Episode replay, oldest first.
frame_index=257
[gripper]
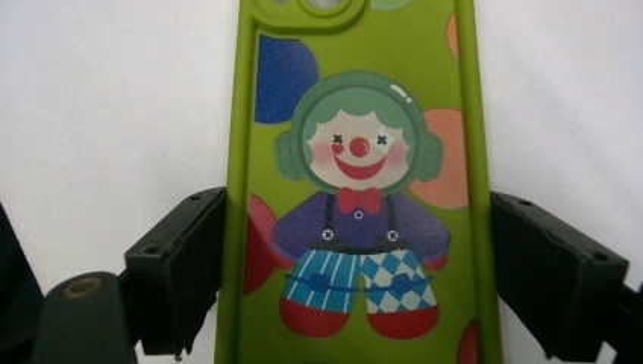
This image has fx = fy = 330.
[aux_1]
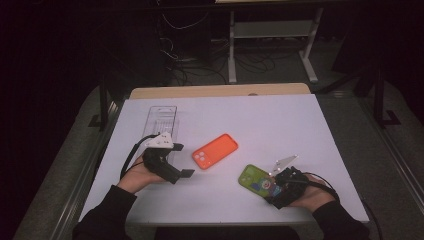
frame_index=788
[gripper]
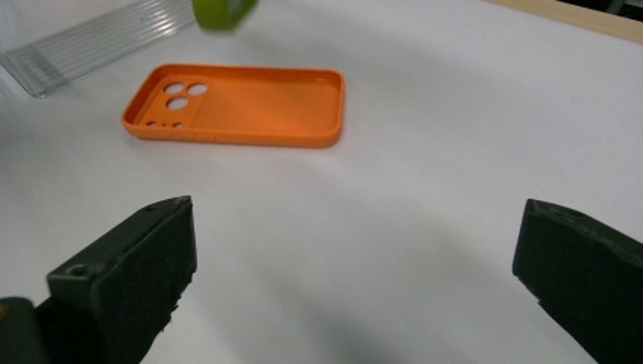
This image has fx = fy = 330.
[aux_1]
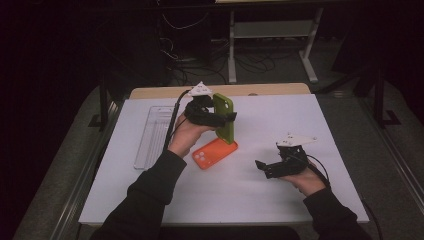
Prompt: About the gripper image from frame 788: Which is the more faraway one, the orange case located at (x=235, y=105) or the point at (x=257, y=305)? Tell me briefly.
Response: The orange case located at (x=235, y=105) lies farther out.

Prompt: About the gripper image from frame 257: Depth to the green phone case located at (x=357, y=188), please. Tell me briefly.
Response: The green phone case located at (x=357, y=188) sits about 8.4 centimeters away.

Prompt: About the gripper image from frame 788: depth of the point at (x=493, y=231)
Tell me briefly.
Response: Roughly 17.7 centimeters.

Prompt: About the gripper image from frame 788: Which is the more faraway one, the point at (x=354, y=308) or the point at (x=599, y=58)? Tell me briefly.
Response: I think the point at (x=599, y=58).

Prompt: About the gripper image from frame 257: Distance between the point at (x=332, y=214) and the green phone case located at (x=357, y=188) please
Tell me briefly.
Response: About 0.9 centimeters.

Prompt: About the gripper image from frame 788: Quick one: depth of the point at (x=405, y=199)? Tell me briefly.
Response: Around 19.2 centimeters.

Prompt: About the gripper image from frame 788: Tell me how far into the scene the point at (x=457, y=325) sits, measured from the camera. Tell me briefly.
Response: 15.0 centimeters or so.

